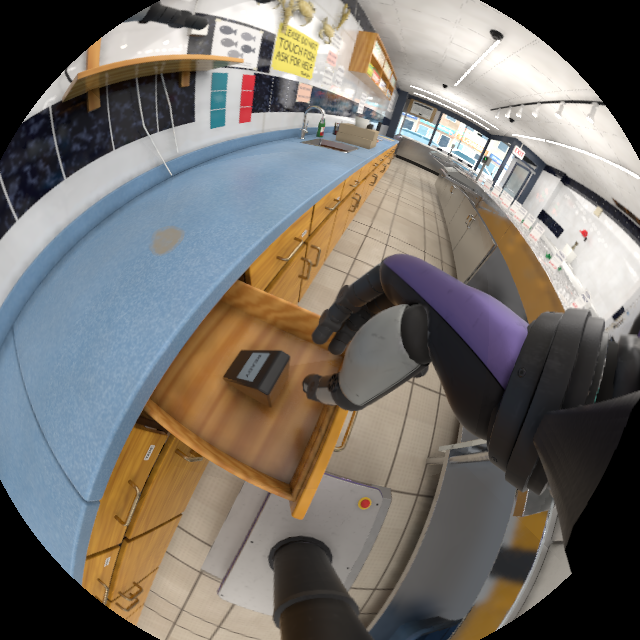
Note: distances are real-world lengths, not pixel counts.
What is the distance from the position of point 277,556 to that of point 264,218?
0.943 m

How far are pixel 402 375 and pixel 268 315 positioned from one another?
40.6 cm

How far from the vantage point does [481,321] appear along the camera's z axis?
3.13 inches

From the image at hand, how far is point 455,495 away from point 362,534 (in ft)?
1.637

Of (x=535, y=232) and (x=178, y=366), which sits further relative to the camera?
(x=535, y=232)

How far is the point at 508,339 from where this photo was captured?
0.216ft

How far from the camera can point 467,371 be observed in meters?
0.077

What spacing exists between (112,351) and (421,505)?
4.323ft

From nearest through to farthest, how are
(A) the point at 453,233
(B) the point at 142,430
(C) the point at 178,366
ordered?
(B) the point at 142,430
(C) the point at 178,366
(A) the point at 453,233

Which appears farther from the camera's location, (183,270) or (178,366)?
(178,366)

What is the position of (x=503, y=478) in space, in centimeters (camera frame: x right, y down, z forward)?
(100.1, 86.5, 63.1)

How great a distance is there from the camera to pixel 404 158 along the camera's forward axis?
5.079 m

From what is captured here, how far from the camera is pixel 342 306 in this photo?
27.0cm

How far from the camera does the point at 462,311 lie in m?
0.091

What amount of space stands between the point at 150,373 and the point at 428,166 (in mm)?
7625

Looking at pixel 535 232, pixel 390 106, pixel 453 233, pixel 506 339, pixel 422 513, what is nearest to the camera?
pixel 506 339

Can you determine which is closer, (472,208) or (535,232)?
(535,232)

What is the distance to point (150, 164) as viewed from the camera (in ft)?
1.560

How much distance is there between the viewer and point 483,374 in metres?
0.069

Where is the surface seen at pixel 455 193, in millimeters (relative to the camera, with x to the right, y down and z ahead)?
(1821, -1700, 2143)

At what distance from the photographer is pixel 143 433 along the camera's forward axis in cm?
25.4

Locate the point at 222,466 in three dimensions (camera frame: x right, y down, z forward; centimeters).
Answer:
(-14.5, 21.8, 24.6)

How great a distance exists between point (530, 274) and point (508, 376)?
1222mm
